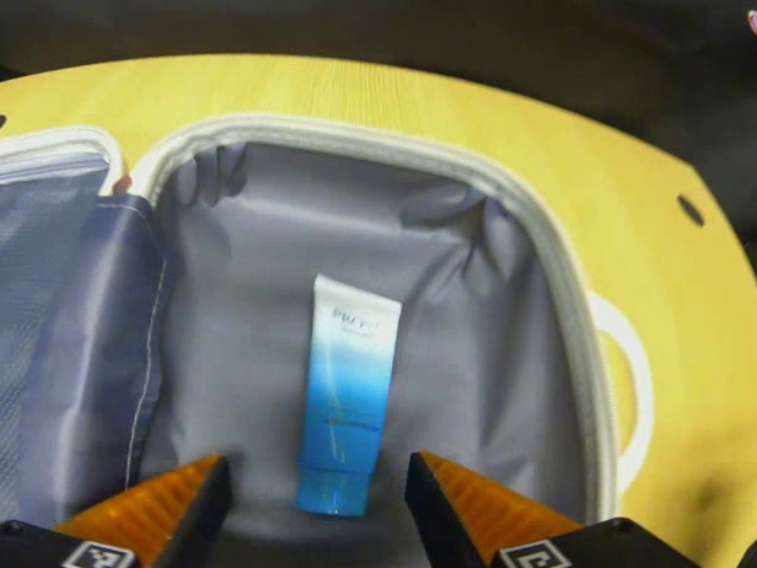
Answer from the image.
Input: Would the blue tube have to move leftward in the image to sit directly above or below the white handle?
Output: No
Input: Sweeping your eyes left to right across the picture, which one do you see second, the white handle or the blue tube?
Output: The white handle
